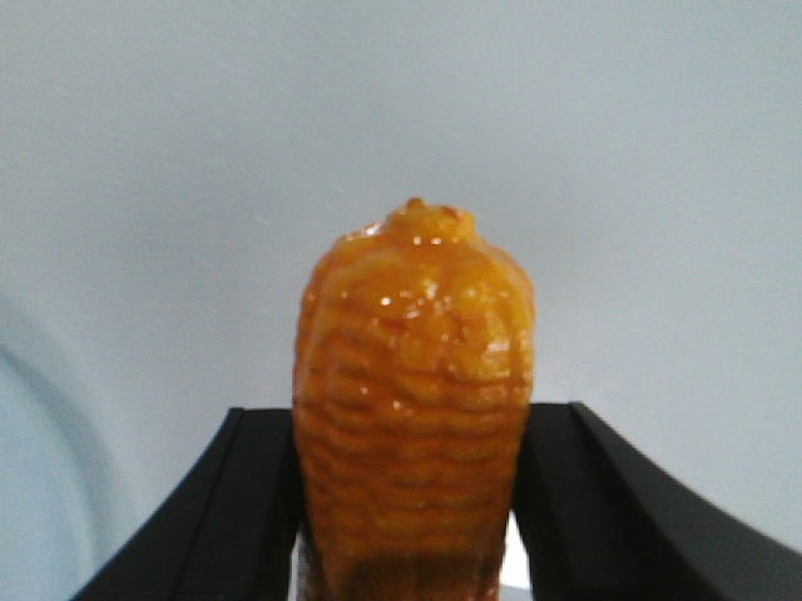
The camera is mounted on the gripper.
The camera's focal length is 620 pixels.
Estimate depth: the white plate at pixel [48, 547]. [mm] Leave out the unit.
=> 205
